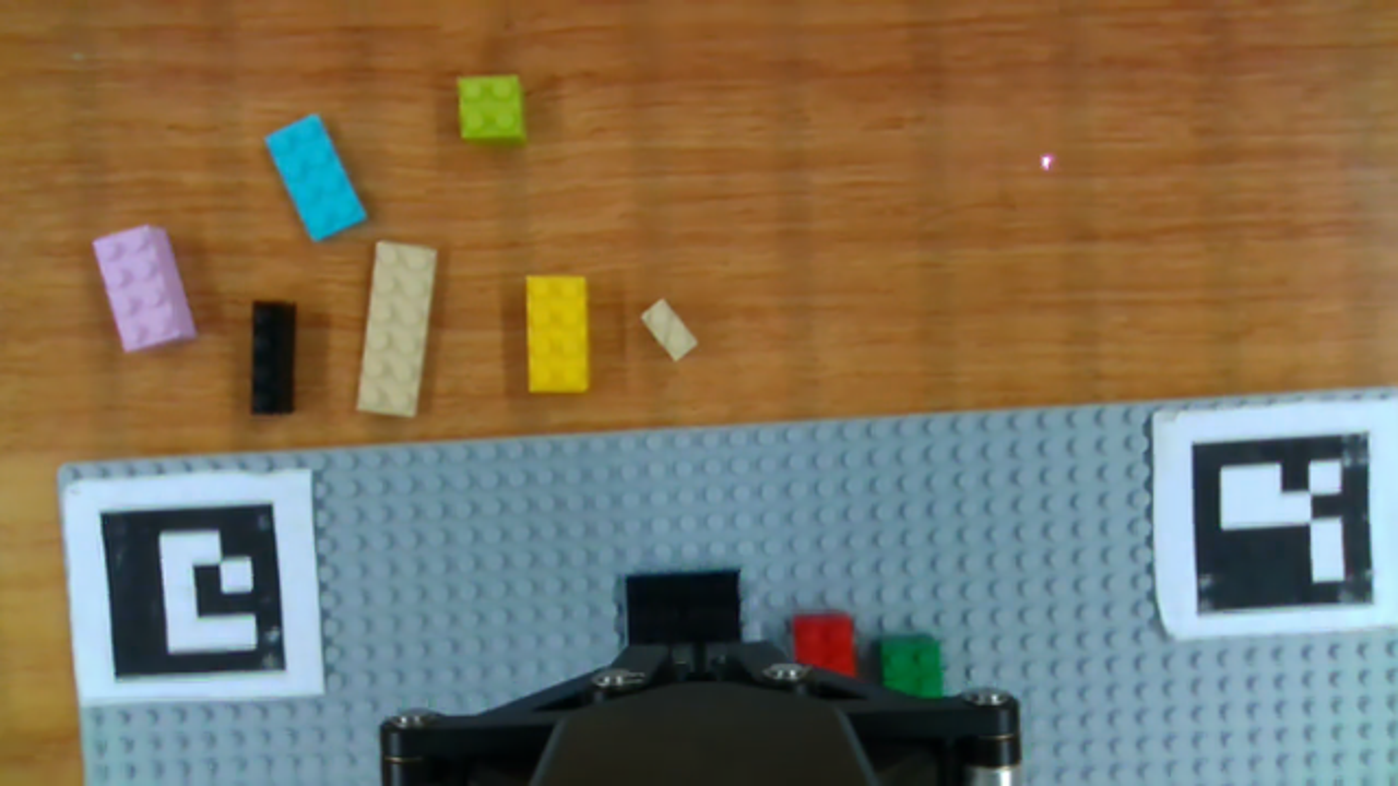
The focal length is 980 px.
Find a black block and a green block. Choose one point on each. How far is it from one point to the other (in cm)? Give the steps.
Black block: at (274, 315), depth ~ 27.1 cm
Green block: at (488, 94), depth ~ 26.7 cm
Gap in the image plane ~ 8.4 cm
Depth gap = 27.1 - 26.7 = 0.4 cm
Straight-line distance = sqrt(gap in the image plane**2 + depth gap**2) = sqrt(8.4**2 + 0.4**2) = 8.4 cm
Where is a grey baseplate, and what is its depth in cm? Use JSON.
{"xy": [953, 525], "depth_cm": 28.3}
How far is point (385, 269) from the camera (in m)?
0.277
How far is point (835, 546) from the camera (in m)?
0.282
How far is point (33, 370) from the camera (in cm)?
28.5
